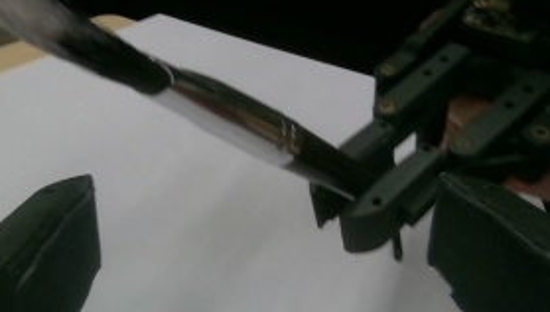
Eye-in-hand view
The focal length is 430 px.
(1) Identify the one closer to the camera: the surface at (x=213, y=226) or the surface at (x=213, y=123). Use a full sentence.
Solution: For the surface at (x=213, y=226) versus the surface at (x=213, y=123), closer to the camera is the surface at (x=213, y=123).
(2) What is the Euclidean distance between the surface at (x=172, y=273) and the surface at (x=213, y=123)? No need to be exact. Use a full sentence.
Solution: The surface at (x=172, y=273) and the surface at (x=213, y=123) are 18cm apart.
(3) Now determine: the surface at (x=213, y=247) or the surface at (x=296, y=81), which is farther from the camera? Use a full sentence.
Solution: Of the two, the surface at (x=213, y=247) and the surface at (x=296, y=81), the farther is the surface at (x=296, y=81).
